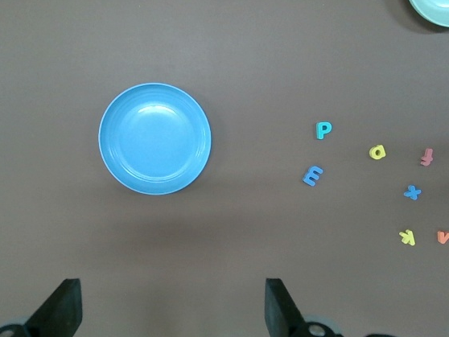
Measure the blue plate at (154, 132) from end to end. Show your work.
Physical size: about 19.7 cm
Opposite edges: (154, 83), (154, 194)
Size in the image = 194 - 83 = 111 px
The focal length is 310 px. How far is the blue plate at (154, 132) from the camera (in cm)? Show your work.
Distance = focal length * physical size / size in the image = 310 * 19.7 / 111 = 55.0 cm
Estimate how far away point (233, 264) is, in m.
0.622
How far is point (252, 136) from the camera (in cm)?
57.8
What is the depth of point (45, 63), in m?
0.545
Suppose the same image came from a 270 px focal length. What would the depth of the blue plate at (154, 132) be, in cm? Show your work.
Distance = focal length * physical size / size in the image = 270 * 19.7 / 111 = 47.9 cm
